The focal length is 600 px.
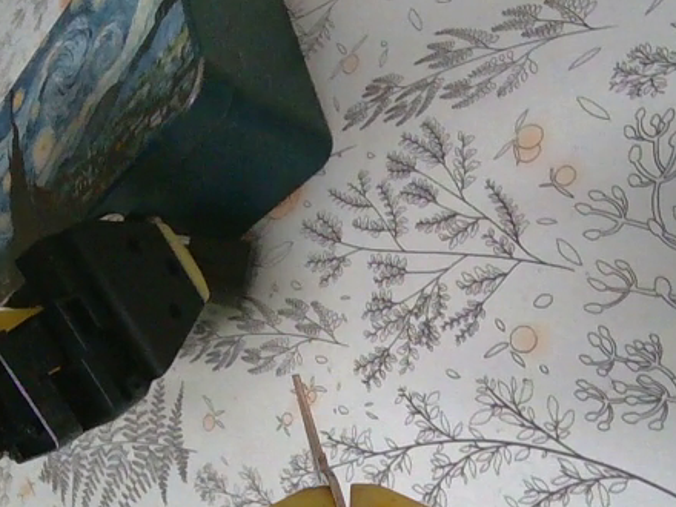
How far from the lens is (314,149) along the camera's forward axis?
0.862 ft

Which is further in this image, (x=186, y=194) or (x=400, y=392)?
(x=186, y=194)

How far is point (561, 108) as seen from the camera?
204 mm

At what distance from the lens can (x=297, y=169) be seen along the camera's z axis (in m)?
0.27

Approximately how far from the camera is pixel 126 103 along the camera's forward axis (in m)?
0.24

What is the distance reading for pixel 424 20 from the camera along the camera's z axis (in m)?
0.25

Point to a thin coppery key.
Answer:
(317, 447)

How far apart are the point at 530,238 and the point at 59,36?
250 millimetres

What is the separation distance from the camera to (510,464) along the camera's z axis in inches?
7.34

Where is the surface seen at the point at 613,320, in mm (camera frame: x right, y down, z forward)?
(82, 20, 177)

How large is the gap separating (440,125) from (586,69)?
0.181 feet

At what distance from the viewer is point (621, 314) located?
176mm

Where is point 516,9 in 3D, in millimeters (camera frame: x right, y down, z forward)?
(65, -89, 224)

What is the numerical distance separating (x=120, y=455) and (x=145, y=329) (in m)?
0.16

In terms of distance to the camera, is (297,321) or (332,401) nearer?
(332,401)

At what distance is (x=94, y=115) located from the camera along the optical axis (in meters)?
0.26

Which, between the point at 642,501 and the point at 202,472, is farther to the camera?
the point at 202,472

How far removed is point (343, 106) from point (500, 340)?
13.0 centimetres
